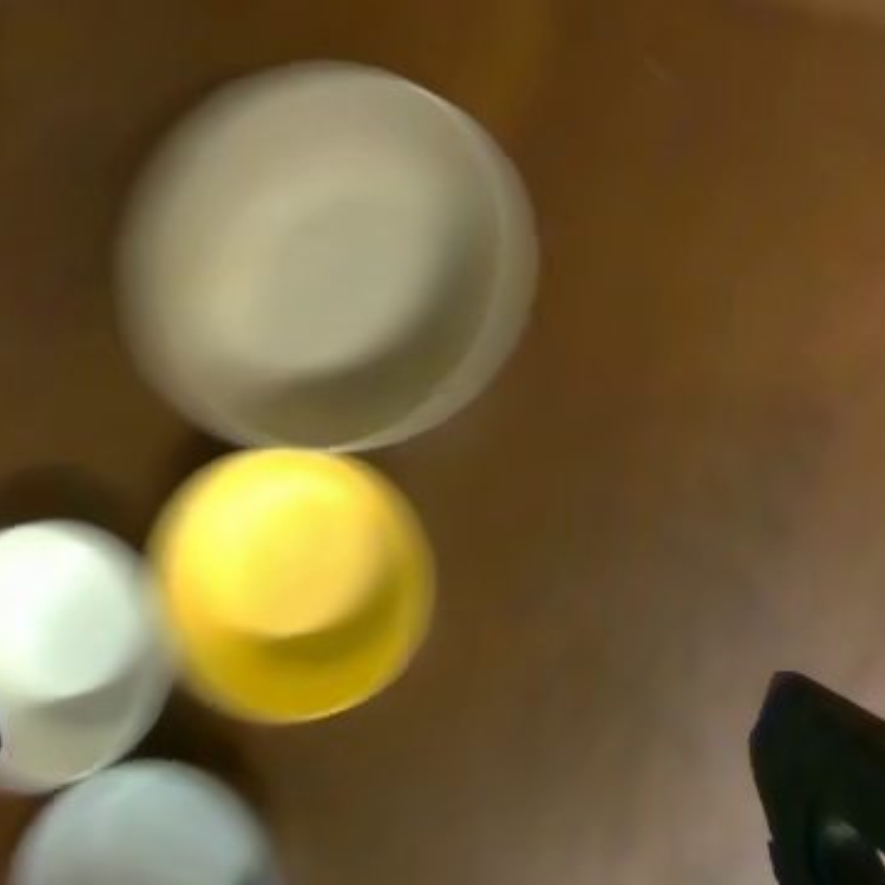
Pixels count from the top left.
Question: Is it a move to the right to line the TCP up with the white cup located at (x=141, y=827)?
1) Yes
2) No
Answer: 2

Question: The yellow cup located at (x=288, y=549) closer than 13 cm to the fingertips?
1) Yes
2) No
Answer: 2

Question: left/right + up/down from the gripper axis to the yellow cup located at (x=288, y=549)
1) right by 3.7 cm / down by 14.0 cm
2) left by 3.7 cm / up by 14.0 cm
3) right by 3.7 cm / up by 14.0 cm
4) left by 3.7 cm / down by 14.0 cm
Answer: 4

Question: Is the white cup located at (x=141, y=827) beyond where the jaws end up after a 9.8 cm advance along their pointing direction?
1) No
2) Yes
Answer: 2

